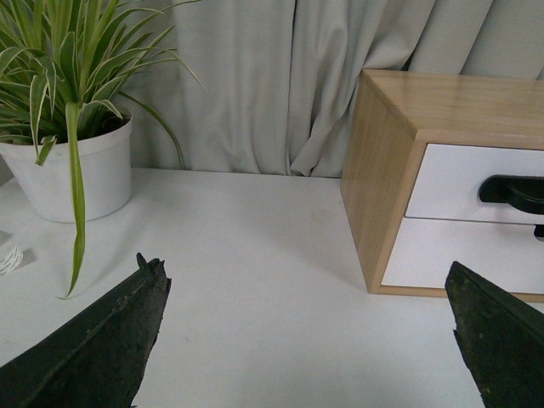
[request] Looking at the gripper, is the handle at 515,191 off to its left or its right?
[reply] right
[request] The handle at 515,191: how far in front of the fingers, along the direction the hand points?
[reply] about 19.4 centimeters
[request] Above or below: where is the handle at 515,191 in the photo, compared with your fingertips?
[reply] above
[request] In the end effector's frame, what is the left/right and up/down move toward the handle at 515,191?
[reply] 21.2 centimeters to the right, 6.9 centimeters down
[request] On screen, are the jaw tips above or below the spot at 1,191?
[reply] below
